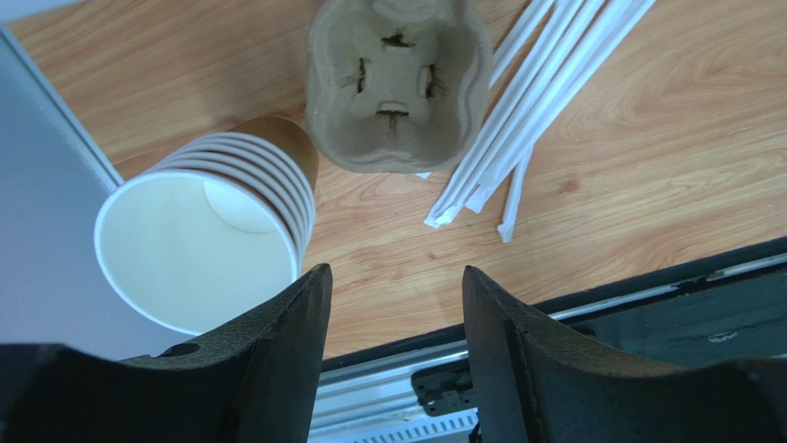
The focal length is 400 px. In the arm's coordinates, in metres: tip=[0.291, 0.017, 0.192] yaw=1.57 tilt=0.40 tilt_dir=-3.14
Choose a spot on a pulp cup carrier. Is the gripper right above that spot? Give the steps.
Pulp cup carrier: pixel (397, 83)
Going straight down, the gripper lands at: (399, 172)
Offset right in the picture ~ -0.002 m
Offset up in the picture ~ 0.049 m
Picture right, in the arm's axes = (cos(yaw), sin(yaw)) = (cos(1.57), sin(1.57)) = (0.001, 1.000)
Picture up, in the arm's axes = (-sin(yaw), cos(yaw)) = (-1.000, 0.001)
Move = offset right * picture right + offset up * picture up = -0.002 * (0.001, 1.000) + 0.049 * (-1.000, 0.001) = (-0.049, -0.002) m
Goal = tip + move = (0.291, 0.017) + (-0.049, -0.002) = (0.242, 0.015) m
Length of the move = sqrt((-0.049)**2 + (-0.002)**2) = 0.049 m
Lined up (within 0.02 m)? 0.049 >= 0.02, so no
